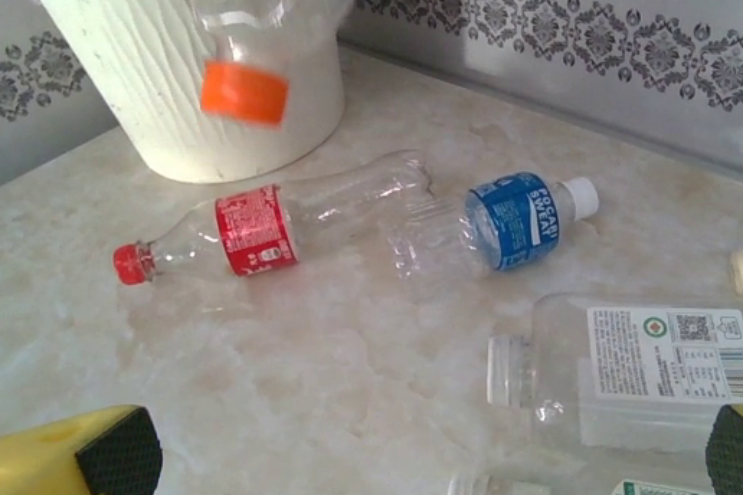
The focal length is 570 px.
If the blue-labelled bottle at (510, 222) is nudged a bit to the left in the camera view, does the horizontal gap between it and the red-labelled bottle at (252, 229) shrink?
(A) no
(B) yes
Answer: B
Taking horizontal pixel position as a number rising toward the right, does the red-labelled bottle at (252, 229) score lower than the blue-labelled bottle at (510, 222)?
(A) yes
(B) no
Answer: A
